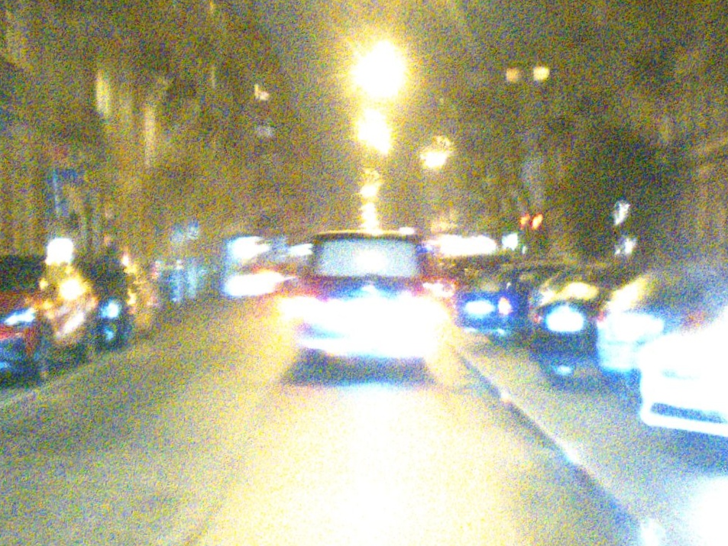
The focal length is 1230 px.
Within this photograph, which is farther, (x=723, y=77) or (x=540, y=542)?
(x=723, y=77)

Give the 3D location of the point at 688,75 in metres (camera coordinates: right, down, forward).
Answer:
(11.91, -6.89, 44.83)

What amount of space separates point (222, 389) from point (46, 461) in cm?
570

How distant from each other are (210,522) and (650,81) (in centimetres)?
4246

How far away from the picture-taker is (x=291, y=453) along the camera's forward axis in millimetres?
10182

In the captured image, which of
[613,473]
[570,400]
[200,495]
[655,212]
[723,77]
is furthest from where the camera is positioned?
[655,212]

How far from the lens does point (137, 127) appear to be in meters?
44.1

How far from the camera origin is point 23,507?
784 centimetres

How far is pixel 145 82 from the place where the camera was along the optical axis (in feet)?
149

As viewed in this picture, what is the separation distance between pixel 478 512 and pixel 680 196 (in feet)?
132

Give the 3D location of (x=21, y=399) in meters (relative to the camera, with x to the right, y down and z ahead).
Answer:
(-3.80, 1.33, 13.84)

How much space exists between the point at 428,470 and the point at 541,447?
1710mm

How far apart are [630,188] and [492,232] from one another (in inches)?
1310

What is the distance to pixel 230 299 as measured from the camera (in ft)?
176

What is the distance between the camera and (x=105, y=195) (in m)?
37.5

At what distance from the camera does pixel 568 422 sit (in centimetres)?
1215

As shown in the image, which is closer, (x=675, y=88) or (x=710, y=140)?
(x=710, y=140)

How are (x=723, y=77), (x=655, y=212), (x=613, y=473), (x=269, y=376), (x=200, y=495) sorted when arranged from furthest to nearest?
(x=655, y=212)
(x=723, y=77)
(x=269, y=376)
(x=613, y=473)
(x=200, y=495)

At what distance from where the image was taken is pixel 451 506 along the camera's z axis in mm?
7864

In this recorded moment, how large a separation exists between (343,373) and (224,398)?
9.09ft

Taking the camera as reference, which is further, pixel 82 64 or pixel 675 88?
pixel 675 88

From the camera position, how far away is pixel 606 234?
4653cm

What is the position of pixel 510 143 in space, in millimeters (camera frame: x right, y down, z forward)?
(7920, -6700, 66314)
